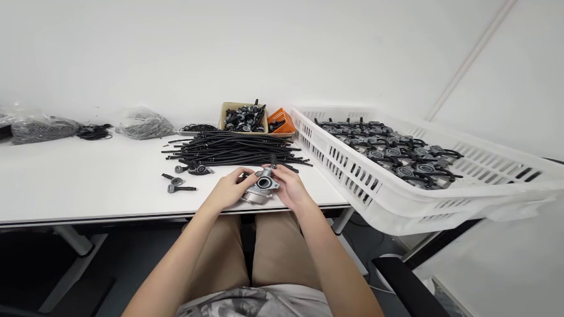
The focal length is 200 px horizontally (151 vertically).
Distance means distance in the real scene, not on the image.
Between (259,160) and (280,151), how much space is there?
0.071 meters

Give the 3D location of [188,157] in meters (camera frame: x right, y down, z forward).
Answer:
(-0.248, -0.002, 0.516)

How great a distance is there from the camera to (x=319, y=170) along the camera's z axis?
22.08 inches

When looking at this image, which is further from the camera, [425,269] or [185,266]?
[425,269]

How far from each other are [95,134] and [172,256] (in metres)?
0.600

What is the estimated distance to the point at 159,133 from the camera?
2.064ft

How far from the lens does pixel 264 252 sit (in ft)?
1.840

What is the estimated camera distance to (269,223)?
629 mm

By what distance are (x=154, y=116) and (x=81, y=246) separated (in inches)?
32.46

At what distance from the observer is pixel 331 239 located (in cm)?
35.4

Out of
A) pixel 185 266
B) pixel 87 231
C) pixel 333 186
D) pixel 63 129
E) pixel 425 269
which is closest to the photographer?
pixel 185 266

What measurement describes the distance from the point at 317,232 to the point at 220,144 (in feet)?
1.207

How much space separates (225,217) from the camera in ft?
1.971

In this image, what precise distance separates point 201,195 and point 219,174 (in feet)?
0.291

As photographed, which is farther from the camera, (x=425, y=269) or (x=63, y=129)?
(x=425, y=269)

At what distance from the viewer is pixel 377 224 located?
1.264 ft

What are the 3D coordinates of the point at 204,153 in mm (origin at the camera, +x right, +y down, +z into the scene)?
(-210, -19, 531)

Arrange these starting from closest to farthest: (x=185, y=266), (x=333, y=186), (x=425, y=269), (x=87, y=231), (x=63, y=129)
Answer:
(x=185, y=266) < (x=333, y=186) < (x=63, y=129) < (x=87, y=231) < (x=425, y=269)

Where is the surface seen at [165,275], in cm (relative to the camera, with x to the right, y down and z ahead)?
(-16.2, 21.3, 27.5)

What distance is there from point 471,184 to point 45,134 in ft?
4.038

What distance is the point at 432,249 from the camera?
804mm

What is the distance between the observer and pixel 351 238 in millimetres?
1208

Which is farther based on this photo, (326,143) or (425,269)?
(425,269)
